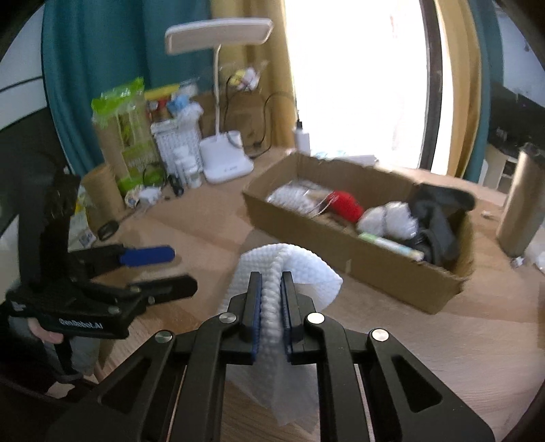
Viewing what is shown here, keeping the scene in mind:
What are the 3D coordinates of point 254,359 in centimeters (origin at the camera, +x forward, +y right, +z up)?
(6.7, -0.5, -5.2)

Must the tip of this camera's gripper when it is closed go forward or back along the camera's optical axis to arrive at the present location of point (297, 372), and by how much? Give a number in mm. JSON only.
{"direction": "back", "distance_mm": 45}

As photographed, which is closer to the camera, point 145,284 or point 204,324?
point 204,324

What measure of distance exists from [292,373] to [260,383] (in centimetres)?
1.7

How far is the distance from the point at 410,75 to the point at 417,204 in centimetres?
112.6

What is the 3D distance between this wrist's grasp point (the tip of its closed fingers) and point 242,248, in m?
0.141

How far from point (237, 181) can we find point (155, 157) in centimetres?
21.3

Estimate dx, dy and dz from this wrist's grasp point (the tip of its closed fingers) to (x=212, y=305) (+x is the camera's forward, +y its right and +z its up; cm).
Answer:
(7.5, -6.2, -5.2)

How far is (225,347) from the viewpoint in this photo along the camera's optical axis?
2.59 inches

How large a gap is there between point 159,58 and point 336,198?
0.664m

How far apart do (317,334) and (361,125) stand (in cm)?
131.0

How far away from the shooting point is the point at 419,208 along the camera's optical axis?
7.89 inches

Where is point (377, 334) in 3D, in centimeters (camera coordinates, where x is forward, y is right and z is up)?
(6.4, 4.1, -4.3)

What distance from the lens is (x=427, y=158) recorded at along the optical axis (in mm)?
951

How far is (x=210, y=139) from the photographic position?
0.421 meters

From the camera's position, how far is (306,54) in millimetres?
887

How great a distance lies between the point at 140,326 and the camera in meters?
0.184

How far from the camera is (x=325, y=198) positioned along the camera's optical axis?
9.93 inches

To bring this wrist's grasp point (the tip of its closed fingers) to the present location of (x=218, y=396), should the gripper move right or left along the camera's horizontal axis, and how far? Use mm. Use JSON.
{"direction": "left", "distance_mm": 17}

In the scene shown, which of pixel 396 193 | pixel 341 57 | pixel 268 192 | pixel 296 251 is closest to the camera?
pixel 296 251

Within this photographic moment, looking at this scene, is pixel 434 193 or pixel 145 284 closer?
pixel 145 284

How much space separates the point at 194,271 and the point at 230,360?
0.194 m

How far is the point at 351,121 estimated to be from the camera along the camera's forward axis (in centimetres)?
109.7

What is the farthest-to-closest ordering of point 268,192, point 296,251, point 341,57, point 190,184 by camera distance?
point 341,57
point 190,184
point 268,192
point 296,251

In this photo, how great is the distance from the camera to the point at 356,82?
917 millimetres

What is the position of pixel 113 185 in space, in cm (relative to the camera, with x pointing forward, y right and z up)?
(33.7, -31.7, 7.5)

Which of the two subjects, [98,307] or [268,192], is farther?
[268,192]
